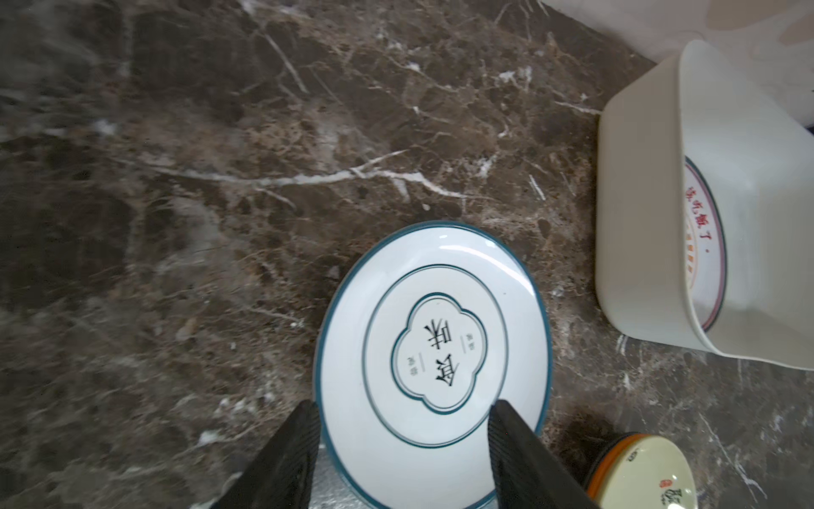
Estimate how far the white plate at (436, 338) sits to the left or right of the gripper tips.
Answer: 2.6 cm to the right.
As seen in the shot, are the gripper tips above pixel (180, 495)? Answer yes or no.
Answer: Yes.
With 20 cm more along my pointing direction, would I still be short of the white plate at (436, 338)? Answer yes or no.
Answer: No.
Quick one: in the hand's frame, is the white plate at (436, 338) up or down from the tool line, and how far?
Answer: 5.4 cm down.
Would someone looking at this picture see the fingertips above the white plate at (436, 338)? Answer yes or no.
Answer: No.
